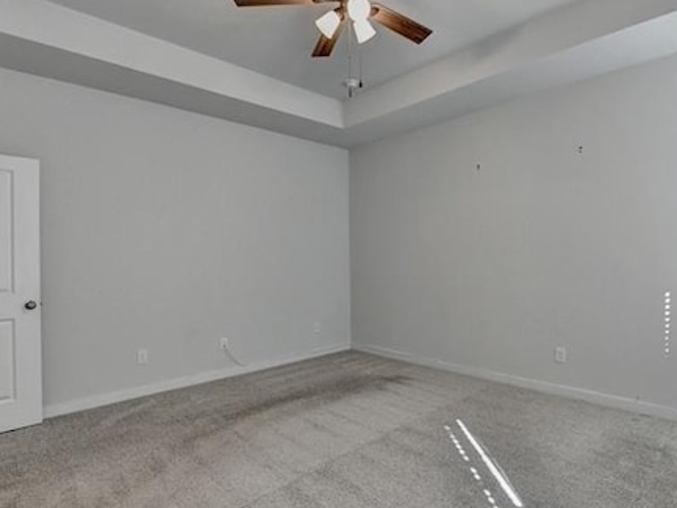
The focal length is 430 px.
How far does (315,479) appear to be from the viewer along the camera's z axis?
2332 millimetres

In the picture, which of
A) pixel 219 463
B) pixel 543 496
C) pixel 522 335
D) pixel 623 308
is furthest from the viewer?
pixel 522 335

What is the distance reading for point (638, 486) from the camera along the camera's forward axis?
2088 millimetres

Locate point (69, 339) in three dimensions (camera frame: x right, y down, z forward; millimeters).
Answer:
(-2133, 692, 3605)

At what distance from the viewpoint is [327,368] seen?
15.2 feet

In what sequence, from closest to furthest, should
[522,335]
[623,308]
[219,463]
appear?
1. [219,463]
2. [623,308]
3. [522,335]

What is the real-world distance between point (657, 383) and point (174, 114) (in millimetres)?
4675

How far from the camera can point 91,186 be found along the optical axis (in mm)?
3738

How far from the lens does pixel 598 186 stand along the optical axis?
3.34m

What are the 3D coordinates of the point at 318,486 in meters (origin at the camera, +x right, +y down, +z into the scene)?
(-0.10, 1.23, 2.25)

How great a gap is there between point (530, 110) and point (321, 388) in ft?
10.4

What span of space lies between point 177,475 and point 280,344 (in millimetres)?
2468

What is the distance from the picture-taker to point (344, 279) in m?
5.55

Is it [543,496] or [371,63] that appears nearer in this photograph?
[543,496]

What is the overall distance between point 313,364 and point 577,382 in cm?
266

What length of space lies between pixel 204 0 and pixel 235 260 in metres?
2.41

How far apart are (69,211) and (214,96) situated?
1514mm

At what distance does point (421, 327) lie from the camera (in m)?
4.71

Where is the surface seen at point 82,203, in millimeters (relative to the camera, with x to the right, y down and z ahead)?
(-2080, -407, 3691)

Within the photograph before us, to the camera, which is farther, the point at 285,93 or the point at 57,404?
the point at 285,93

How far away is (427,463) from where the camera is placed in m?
2.44

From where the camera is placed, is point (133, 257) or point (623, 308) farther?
point (133, 257)

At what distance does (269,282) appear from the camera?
4.83 m
